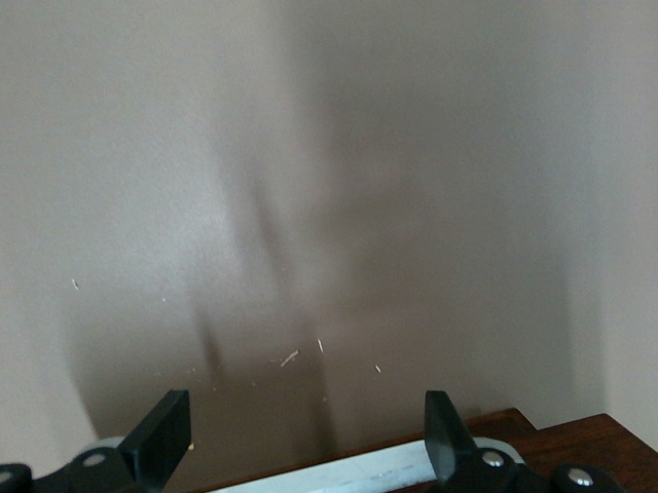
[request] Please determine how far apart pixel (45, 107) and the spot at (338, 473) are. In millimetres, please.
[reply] about 279 mm
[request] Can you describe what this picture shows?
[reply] Two black gripper fingers are in front of a shiny grey-brown surface with small pale flecks, with a long whitish piece and some dark reddish-brown wood along the bottom.
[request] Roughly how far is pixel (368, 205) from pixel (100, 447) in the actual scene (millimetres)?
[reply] about 199 mm
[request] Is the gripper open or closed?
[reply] The gripper is open, with its two fingers well apart.
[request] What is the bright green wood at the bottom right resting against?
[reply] The wood isn't green; it's dark reddish-brown.
